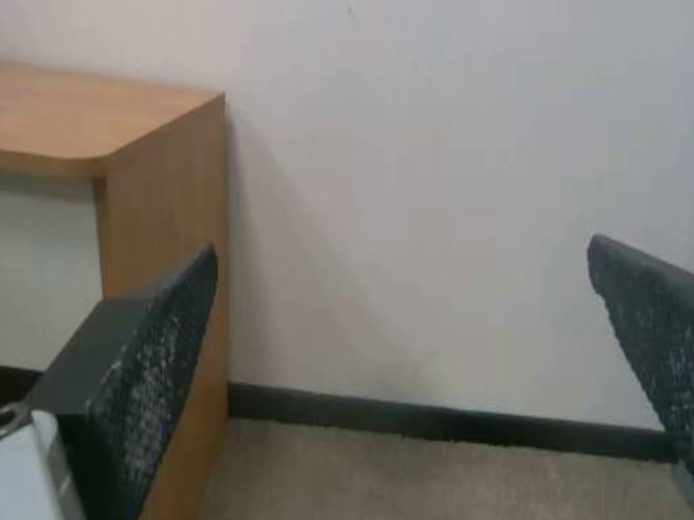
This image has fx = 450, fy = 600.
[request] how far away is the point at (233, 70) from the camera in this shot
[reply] Roughly 66.7 cm.
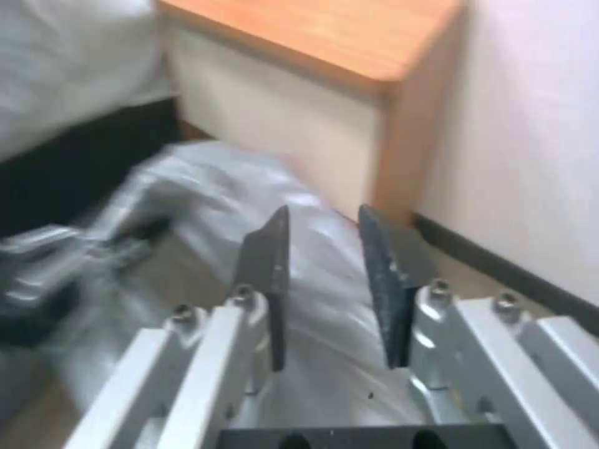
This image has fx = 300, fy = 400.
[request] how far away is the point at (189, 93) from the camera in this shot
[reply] Roughly 54.5 cm.
